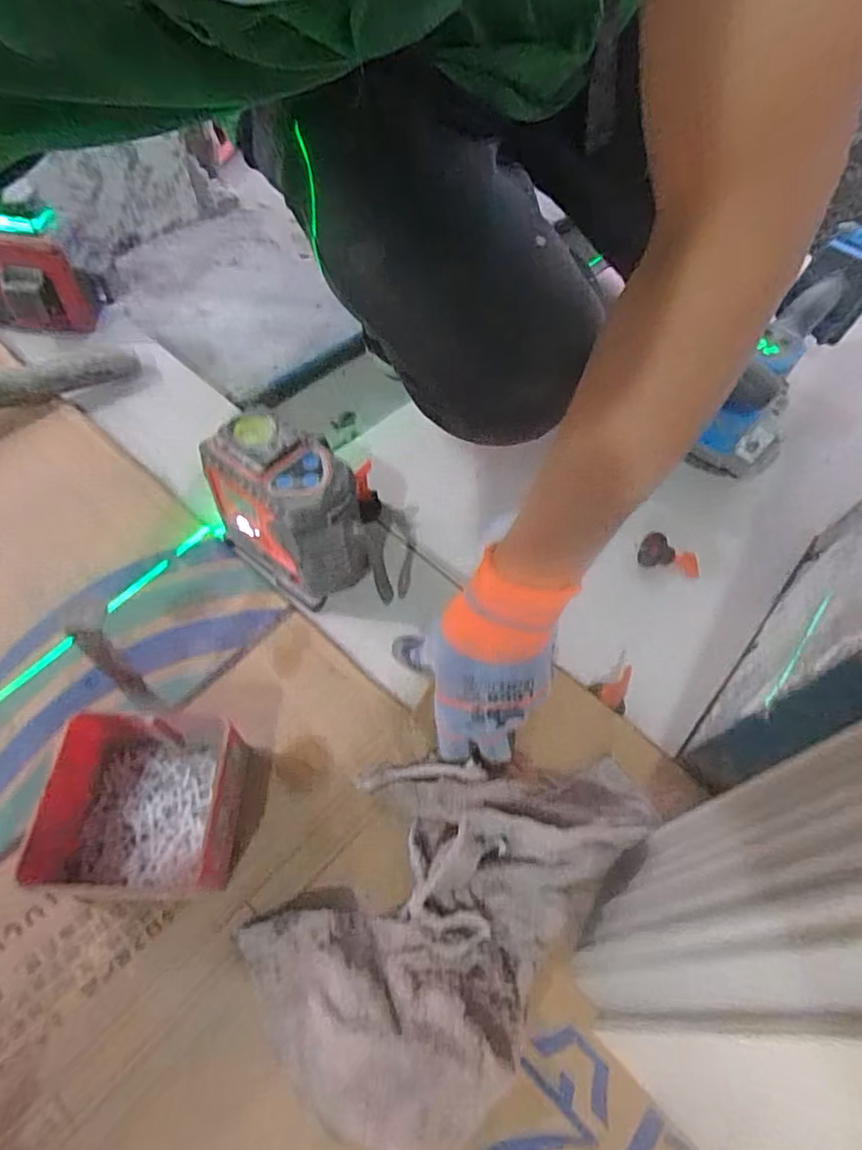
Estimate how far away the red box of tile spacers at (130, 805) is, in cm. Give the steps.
Edge pixels: (37, 805), (242, 805)
True size ≈ 12.7 cm
Size in the image = 242 - 37 = 205 px
Focal length ≈ 580 px
Depth = focal length × true size / size in the image = 580 × 12.7 / 205 = 35.9 cm
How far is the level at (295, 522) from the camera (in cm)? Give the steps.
Edge pixels: (246, 410), (318, 609)
True size ≈ 16.2 cm
Size in the image = √((318 - 246)² + (609 - 410)²) = 212 px
Depth = focal length × true size / size in the image = 580 × 16.2 / 212 = 44.3 cm
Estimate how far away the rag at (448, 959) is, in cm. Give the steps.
Edge pixels: (571, 773), (364, 1149)
True size ≈ 25.4 cm
Size in the image = √((571 - 364)² + (1149 - 773)²) = 429 px
Depth = focal length × true size / size in the image = 580 × 25.4 / 429 = 34.3 cm
